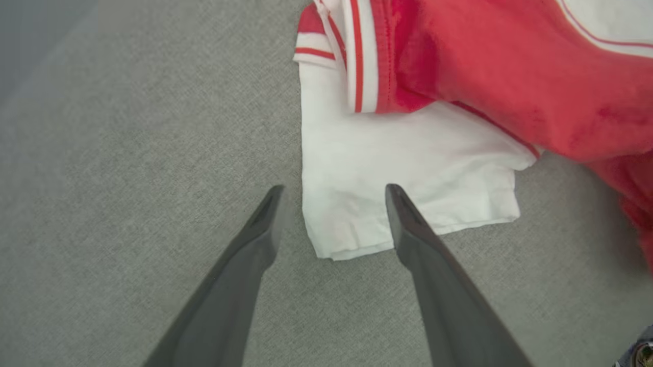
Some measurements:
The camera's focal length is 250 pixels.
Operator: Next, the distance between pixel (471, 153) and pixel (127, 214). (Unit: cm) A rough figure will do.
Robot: 22 cm.
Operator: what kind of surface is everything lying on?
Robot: it's all on a plain grey surface with a fine, fabric-like texture.
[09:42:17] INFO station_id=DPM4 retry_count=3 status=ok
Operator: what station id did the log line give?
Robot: it's DPM4
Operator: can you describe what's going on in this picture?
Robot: a two-fingered gripper is open above some bunched-up fabric. there's a white piece of cloth with red trim, and a red piece with white and red striped edging lying partly over it.
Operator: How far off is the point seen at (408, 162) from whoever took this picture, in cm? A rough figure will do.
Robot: 15 cm.
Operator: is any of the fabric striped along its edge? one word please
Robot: yes
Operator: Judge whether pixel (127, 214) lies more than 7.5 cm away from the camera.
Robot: Yes.
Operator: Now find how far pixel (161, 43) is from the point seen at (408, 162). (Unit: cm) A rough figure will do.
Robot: 18 cm.
